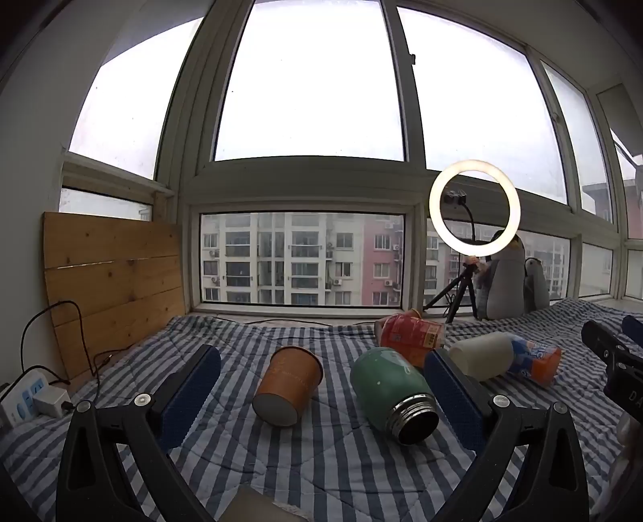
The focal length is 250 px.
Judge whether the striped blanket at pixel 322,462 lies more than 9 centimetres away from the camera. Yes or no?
yes
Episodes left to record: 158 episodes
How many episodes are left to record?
There are 158 episodes left to record.
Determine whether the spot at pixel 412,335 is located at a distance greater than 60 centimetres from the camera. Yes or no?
no
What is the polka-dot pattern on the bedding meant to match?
The bedding is striped, not polka-dotted.
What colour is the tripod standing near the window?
The tripod is black.
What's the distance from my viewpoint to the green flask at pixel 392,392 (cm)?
22.3 centimetres
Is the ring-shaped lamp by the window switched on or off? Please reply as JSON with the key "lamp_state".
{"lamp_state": "on"}
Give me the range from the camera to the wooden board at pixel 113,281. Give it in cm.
37.6 centimetres
